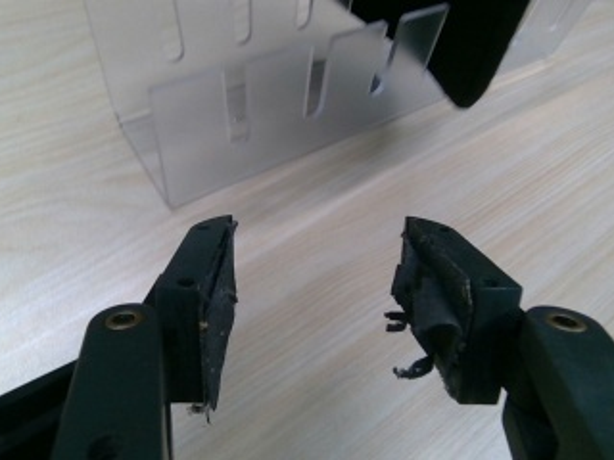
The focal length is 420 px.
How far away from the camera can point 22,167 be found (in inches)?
7.51

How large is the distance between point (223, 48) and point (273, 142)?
0.215 ft

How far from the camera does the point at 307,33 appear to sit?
0.249m

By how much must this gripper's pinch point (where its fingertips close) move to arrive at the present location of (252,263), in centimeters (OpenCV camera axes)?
(-2.7, 0.7, 6.9)

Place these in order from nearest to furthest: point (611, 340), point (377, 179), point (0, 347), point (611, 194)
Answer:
point (611, 340), point (0, 347), point (377, 179), point (611, 194)

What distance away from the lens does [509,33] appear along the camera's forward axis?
162 millimetres

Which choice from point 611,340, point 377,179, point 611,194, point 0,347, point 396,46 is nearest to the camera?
point 611,340

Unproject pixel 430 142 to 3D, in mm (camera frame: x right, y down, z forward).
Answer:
(71, -51, 245)

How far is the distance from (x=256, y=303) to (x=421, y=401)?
7.4 centimetres

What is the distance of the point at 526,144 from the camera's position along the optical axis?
257 mm

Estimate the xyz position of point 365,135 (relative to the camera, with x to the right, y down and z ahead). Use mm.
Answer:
(33, -54, 240)

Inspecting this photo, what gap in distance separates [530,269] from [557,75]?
0.589 ft

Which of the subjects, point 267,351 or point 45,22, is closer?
point 267,351

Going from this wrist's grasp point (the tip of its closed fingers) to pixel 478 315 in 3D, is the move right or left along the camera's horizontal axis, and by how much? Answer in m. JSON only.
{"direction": "right", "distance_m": 0.028}

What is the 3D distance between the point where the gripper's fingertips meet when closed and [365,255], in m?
0.084

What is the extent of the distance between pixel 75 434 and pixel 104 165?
0.177 m

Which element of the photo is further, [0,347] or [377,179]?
[377,179]

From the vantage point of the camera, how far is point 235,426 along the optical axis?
0.477ft

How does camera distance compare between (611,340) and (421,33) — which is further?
(421,33)

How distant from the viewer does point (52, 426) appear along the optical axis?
2.43 inches

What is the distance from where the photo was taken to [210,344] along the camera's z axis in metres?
0.079

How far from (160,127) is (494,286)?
0.429 feet

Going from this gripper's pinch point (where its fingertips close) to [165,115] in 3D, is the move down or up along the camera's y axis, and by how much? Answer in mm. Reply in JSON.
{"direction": "up", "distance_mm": 51}

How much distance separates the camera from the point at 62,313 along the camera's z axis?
6.17 inches

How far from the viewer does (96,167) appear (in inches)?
7.79

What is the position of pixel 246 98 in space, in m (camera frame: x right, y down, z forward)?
(-0.025, -0.054, 0.171)
